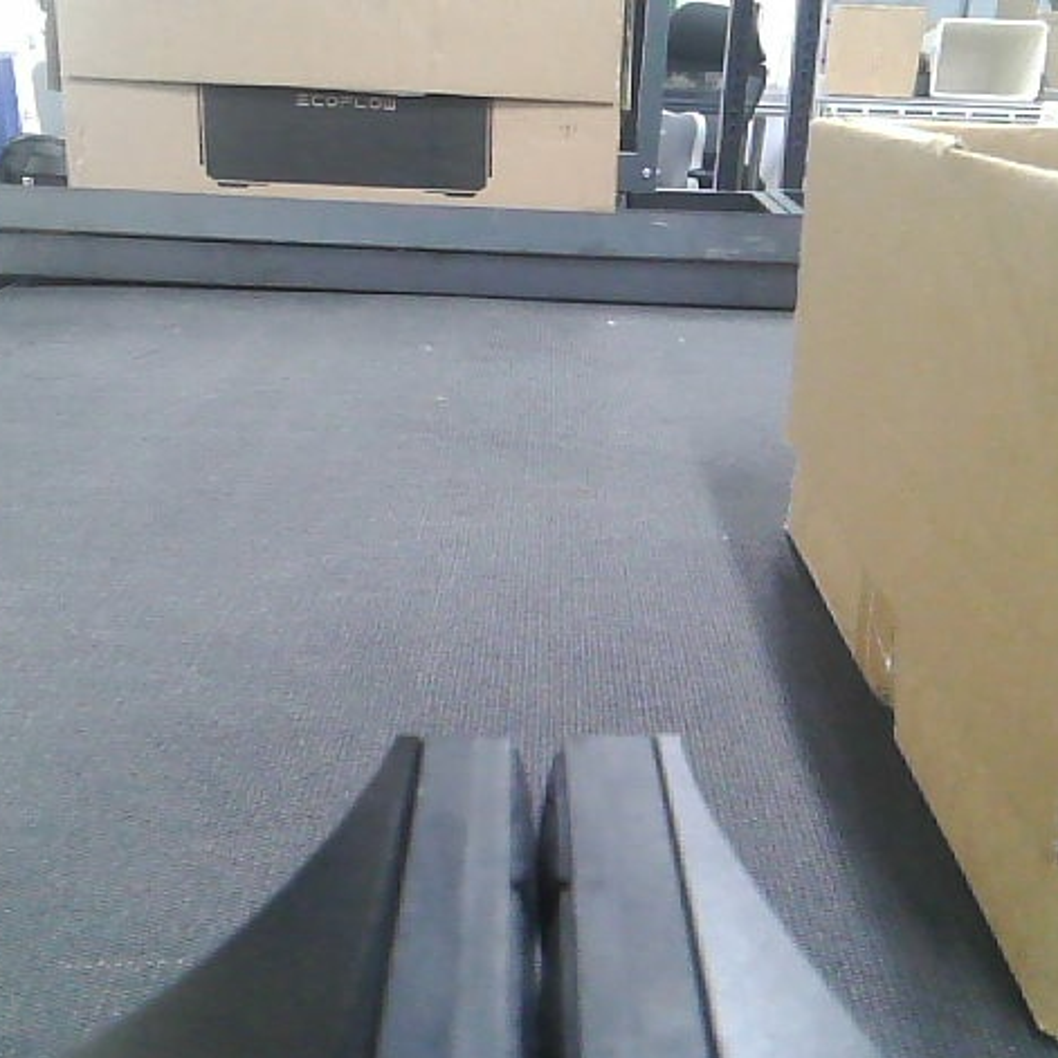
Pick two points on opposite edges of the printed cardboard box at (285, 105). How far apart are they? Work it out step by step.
Physical span ~ 50.5 cm
Edge pixels: (68, 105), (618, 105)
Span in the image = 618 - 68 = 550 px
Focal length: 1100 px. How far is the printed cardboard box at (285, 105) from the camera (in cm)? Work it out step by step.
Distance from the camera = focal length * physical span / span in the image = 1100 * 50.5 / 550 = 101.0 cm
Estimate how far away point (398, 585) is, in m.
0.477
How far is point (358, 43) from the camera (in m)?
0.995
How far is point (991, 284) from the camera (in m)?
0.283
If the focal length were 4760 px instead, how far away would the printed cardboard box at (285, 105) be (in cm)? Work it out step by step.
Distance from the camera = focal length * physical span / span in the image = 4760 * 50.5 / 550 = 437.1 cm
